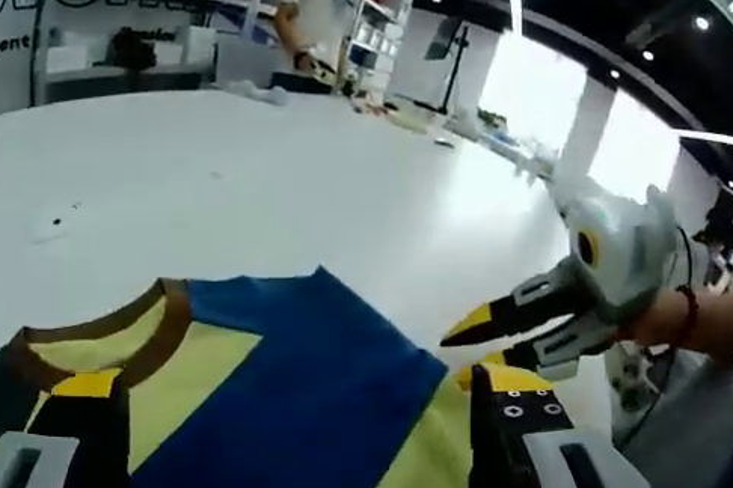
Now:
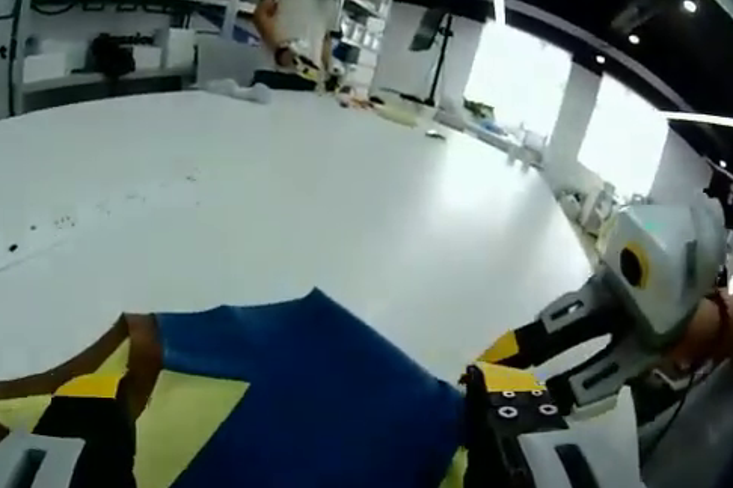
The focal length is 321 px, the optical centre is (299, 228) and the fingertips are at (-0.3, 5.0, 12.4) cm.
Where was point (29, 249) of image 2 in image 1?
[65, 225]
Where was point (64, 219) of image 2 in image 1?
[95, 201]
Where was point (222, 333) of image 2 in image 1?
[241, 298]
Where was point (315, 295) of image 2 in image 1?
[320, 273]
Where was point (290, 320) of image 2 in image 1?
[299, 293]
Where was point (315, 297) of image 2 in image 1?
[320, 274]
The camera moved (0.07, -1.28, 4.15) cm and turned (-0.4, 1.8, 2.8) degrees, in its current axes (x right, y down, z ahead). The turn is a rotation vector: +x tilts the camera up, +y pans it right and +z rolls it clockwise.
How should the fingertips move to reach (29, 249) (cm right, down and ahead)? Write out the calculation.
Match in image 1: (65, 225)
Lens distortion: too large to triangulate
Estimated depth: about 20.3 cm
Right of the camera: about -23.4 cm
Down from the camera: about 1.8 cm
Offset = (right, down, depth) - fingertips = (-23.4, 1.8, 20.3) - (-0.3, 5.0, 12.4) = (-23.1, -3.2, 7.9) cm
Between the fingers? no
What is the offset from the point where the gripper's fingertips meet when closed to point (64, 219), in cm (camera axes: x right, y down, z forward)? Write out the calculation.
Match in image 1: (95, 201)
Lens distortion: too large to triangulate
Estimated depth: about 25.0 cm
Right of the camera: about -22.9 cm
Down from the camera: about -0.9 cm
Offset = (right, down, depth) - fingertips = (-22.9, -0.9, 25.0) - (-0.3, 5.0, 12.4) = (-22.6, -5.9, 12.6) cm
Between the fingers? no
